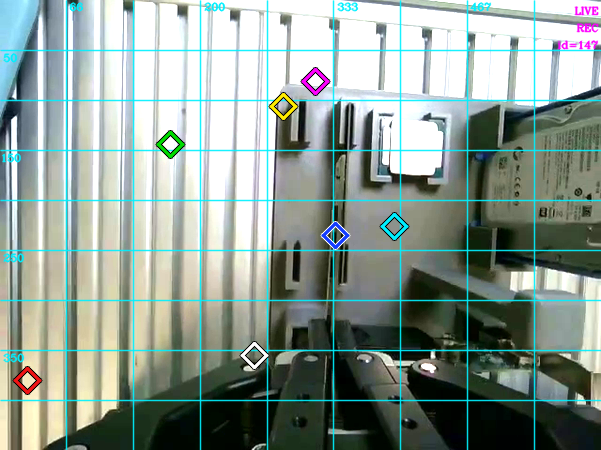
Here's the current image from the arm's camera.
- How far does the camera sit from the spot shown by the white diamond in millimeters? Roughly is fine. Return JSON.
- {"result_mm": 307}
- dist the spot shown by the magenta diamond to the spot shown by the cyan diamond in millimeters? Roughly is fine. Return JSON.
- {"result_mm": 135}
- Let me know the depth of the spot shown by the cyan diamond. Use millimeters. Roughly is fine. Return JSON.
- {"result_mm": 305}
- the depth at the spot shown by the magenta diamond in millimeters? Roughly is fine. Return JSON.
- {"result_mm": 299}
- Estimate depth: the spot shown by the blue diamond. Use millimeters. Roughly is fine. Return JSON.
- {"result_mm": 293}
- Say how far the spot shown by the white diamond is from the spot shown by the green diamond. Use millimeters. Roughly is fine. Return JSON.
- {"result_mm": 184}
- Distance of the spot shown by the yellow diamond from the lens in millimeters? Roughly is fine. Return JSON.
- {"result_mm": 293}
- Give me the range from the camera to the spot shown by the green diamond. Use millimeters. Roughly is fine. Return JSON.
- {"result_mm": 289}
